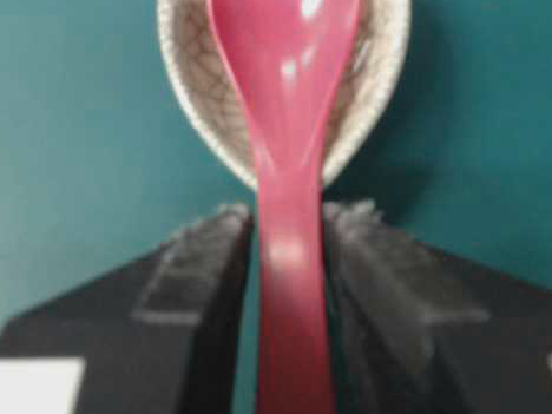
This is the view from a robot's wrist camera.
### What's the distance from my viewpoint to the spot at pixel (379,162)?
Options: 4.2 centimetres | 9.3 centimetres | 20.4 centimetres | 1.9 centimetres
20.4 centimetres

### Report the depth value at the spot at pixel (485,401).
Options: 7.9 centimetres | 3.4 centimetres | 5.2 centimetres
7.9 centimetres

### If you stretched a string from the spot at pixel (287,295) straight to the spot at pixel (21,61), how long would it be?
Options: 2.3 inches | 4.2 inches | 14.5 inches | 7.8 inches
4.2 inches

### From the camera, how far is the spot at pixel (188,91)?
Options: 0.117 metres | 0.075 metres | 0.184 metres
0.184 metres

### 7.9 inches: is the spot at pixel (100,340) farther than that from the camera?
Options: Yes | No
No

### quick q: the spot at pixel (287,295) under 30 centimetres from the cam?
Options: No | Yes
Yes

